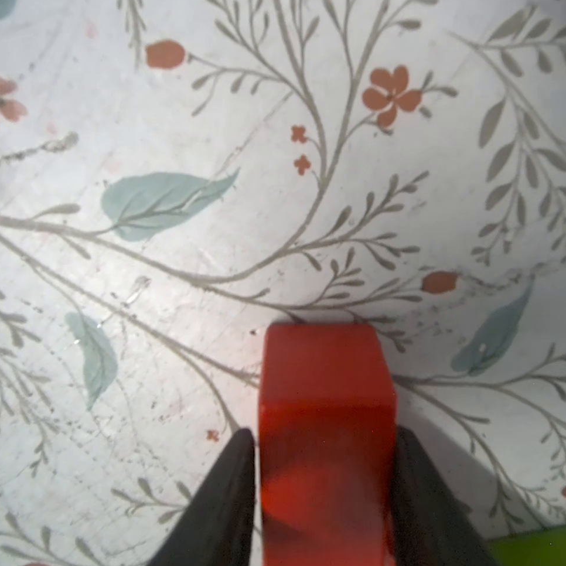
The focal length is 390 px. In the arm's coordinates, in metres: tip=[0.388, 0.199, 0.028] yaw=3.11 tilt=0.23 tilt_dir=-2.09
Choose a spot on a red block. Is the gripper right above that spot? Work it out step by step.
Red block: at (326, 394)
Where the gripper would land: (328, 453)
Error right in the image ≈ -0.002 m
Error up in the image ≈ 0.022 m
Image right, in the arm's axes = (cos(yaw), sin(yaw)) = (cos(3.11), sin(3.11)) = (-1.000, 0.032)
Image up, in the arm's axes = (-sin(yaw), cos(yaw)) = (-0.032, -1.000)
Move = error right × image right + error up × image up = -0.002 × (-1.000, 0.032) + 0.022 × (-0.032, -1.000) = (0.001, -0.022) m
New position = tip + move = (0.388, 0.199) + (0.001, -0.022) = (0.389, 0.177) m
Length of the move = √(0.001² + (-0.022)²) = 0.022 m
Lined up (within 0.02 m)? 0.022 ≥ 0.02, so no
